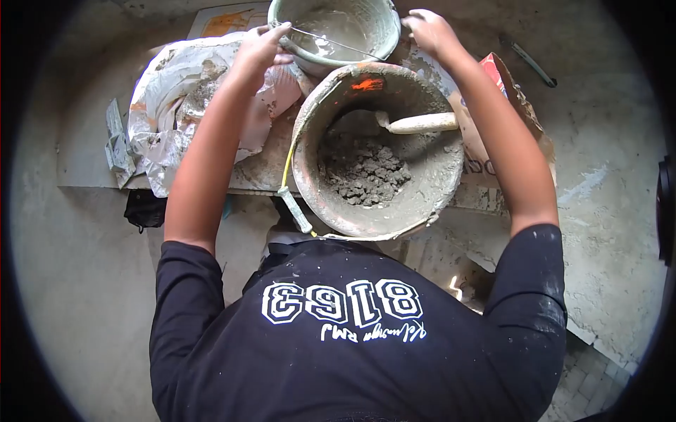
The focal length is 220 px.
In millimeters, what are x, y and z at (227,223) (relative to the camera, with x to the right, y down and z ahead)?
(-769, 89, 1314)

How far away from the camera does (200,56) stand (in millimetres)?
275

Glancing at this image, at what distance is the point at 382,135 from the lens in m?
0.470

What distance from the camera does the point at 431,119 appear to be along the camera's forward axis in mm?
322

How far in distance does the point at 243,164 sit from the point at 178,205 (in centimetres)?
25.0

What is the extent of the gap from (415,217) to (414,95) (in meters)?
0.220

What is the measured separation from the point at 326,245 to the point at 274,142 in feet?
0.859

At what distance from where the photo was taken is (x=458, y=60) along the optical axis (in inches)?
7.92

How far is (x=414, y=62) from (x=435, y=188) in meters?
0.377

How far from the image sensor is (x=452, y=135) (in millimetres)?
337

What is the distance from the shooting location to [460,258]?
1.727 m

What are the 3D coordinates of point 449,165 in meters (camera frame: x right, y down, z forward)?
(0.196, -0.083, 0.357)

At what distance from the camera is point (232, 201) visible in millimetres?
1286

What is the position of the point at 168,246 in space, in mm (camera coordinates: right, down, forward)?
(-234, 49, 221)

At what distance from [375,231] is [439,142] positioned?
21.2cm

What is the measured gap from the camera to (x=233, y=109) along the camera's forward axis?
0.230 meters

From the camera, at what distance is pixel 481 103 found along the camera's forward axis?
0.697ft
